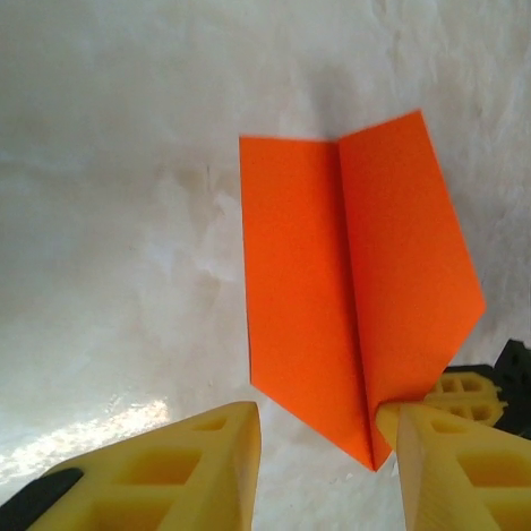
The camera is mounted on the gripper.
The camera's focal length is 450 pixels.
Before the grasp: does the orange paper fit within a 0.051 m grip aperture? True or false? false
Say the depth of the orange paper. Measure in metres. 0.211 m
